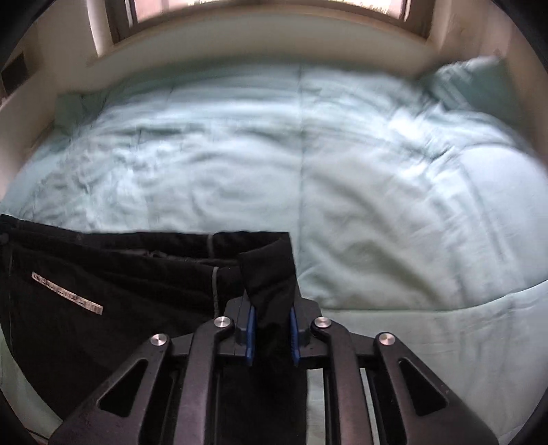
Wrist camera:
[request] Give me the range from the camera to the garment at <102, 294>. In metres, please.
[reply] 0.198 metres.
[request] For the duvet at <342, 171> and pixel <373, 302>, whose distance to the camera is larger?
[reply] The duvet at <342, 171>.
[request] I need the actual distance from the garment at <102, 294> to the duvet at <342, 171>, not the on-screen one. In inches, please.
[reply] 16.7 inches.
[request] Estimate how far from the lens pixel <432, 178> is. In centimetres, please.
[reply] 35.3 centimetres.
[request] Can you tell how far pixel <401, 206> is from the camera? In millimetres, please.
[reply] 316 millimetres.
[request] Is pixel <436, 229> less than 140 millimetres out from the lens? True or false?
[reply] False.
